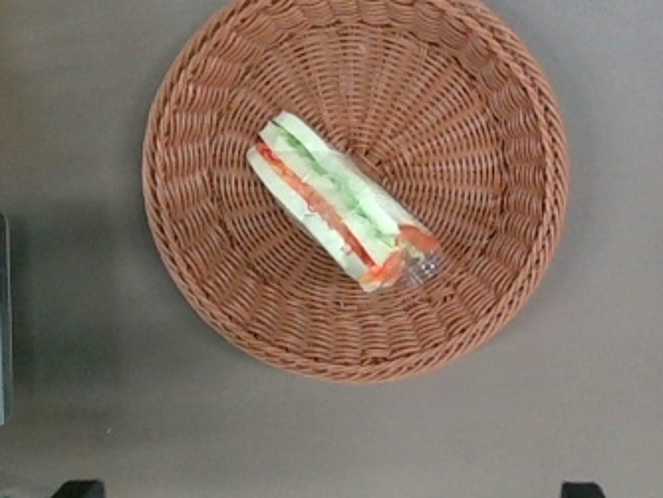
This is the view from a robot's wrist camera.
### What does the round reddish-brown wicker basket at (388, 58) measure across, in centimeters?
29.0 cm

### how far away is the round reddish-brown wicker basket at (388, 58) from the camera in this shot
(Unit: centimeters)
54.6 cm

